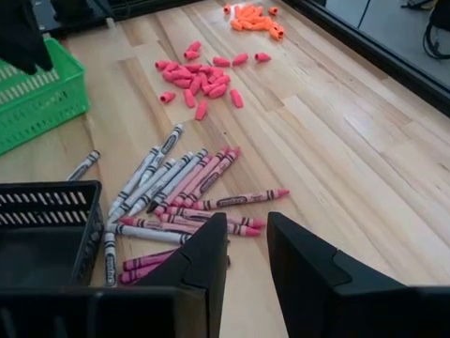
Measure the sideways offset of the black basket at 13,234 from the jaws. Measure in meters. Estimate: 0.205 meters left.
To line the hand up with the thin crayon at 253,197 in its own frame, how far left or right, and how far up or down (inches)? You'd move 0.7 inches right and 2.7 inches down.
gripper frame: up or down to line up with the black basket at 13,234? Move the gripper down.
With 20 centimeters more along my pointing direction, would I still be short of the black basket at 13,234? No
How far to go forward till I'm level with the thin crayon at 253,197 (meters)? I'd say 0.167 meters.
